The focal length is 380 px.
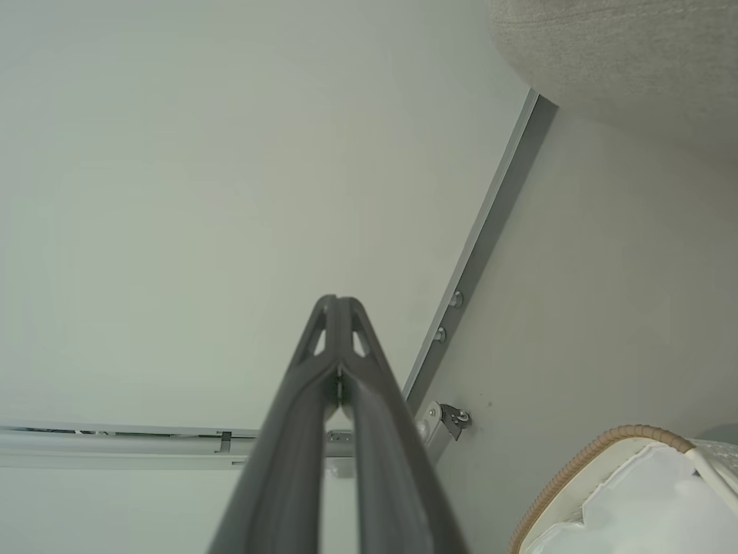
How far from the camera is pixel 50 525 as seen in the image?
54.8 centimetres

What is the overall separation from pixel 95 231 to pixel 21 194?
0.371 feet

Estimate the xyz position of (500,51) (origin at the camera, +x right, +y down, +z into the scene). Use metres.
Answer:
(0.117, -0.201, 0.345)

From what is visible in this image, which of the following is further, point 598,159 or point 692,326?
point 598,159

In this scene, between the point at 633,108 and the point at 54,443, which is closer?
the point at 633,108

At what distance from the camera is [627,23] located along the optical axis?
0.200 metres

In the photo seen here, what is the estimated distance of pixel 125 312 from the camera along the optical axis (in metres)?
0.642

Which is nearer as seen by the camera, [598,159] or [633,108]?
[633,108]

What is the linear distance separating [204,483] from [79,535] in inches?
8.34

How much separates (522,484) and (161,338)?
0.692m

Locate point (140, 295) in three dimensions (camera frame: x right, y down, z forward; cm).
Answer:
(-41.0, 3.3, 63.5)

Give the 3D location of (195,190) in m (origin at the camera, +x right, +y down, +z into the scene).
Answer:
(-0.277, -0.139, 0.576)

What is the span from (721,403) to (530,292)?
1.007ft

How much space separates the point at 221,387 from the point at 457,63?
2.462 ft

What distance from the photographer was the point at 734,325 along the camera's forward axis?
41.6 centimetres

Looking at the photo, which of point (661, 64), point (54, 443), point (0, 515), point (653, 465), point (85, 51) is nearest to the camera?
point (661, 64)

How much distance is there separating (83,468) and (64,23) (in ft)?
2.408

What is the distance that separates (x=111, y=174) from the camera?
52.8cm

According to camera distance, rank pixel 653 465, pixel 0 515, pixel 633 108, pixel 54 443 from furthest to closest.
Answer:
pixel 54 443, pixel 0 515, pixel 653 465, pixel 633 108

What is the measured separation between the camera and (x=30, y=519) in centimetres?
54.3

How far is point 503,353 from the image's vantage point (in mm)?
734

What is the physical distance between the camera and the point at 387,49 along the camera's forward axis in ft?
1.797

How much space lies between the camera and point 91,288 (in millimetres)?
604
